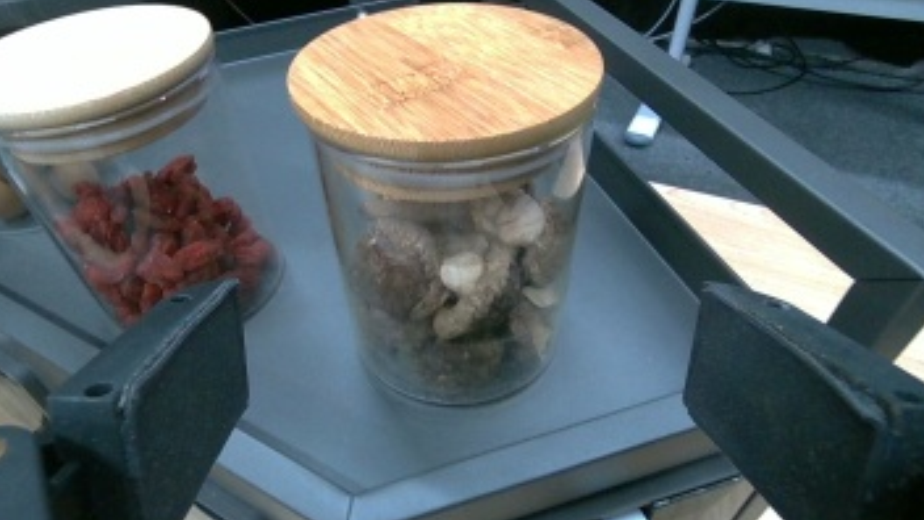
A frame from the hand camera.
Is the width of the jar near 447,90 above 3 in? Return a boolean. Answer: false
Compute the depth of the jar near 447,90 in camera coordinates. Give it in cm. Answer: 11.2
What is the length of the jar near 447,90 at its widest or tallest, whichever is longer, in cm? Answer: 10.3
